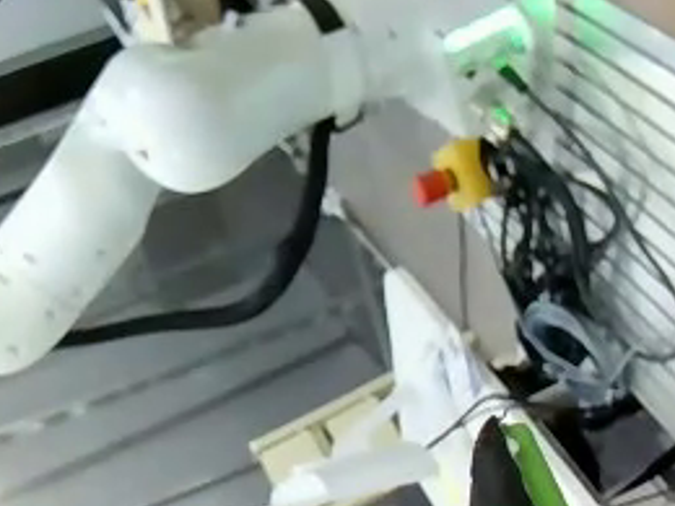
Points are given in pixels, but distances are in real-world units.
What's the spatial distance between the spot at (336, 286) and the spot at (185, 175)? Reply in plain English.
The distance of the spot at (336, 286) from the spot at (185, 175) is about 352.0 centimeters.

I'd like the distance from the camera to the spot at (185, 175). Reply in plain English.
The depth of the spot at (185, 175) is 78.7 centimeters.

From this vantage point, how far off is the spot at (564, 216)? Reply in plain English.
The z-distance from the camera to the spot at (564, 216) is 93.1 centimeters.

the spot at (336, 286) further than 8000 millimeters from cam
Nope.

